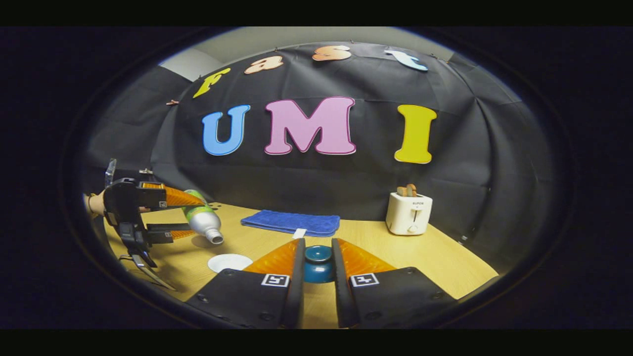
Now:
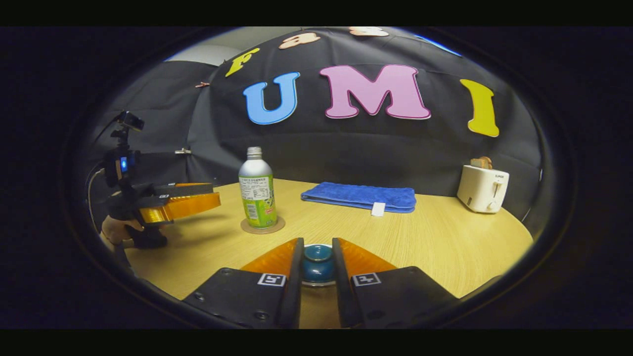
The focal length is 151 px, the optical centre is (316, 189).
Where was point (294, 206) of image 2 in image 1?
[232, 230]
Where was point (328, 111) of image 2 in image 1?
[267, 148]
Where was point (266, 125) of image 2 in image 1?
[217, 156]
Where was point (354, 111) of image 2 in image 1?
[288, 148]
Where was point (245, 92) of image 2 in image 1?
[204, 120]
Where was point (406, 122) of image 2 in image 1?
[332, 157]
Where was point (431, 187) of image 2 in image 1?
[360, 213]
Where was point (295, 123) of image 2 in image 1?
[240, 156]
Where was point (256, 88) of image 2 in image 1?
[213, 117]
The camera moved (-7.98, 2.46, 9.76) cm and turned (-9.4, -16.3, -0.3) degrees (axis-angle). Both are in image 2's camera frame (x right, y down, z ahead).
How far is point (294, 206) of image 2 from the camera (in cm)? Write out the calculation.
Match in image 1: (232, 230)
Lens distortion: too large to triangulate
Estimated depth ≈ 39.4 cm
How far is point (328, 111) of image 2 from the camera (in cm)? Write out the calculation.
Match in image 1: (267, 148)
Lens distortion: too large to triangulate
Estimated depth ≈ 44.8 cm
